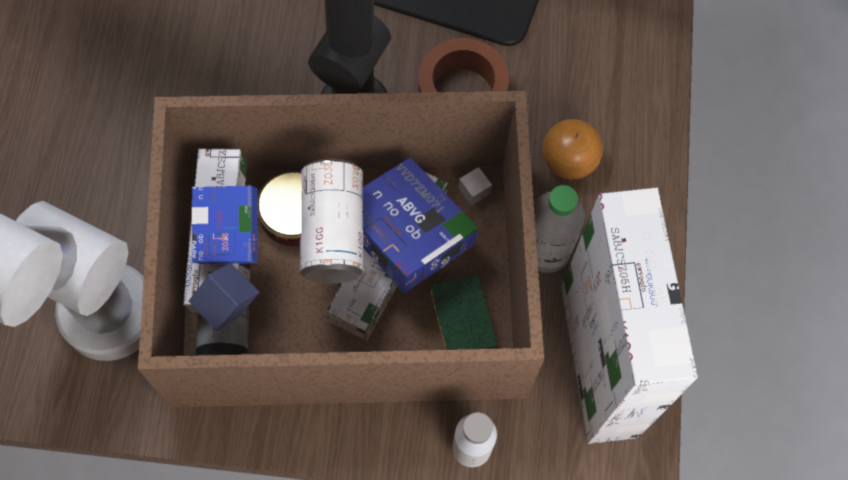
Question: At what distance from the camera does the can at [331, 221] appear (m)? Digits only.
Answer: 1.19

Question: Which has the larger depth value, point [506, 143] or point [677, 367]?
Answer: point [506, 143]

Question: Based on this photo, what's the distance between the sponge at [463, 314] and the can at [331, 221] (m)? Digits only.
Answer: 0.20

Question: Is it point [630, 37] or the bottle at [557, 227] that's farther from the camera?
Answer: point [630, 37]

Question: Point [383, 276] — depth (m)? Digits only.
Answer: 1.30

